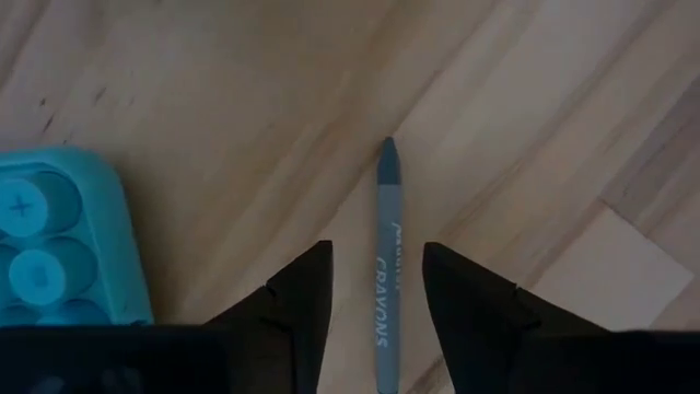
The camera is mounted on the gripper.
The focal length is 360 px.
If this image were displayed normally, would the blue calculator at <55, 252> show up on the left or right half? Answer: left
In a photo editor, should I drag the blue calculator at <55, 252> left or right to bring it horizontally closer to the grey-blue crayon at <389, 263>? Answer: right
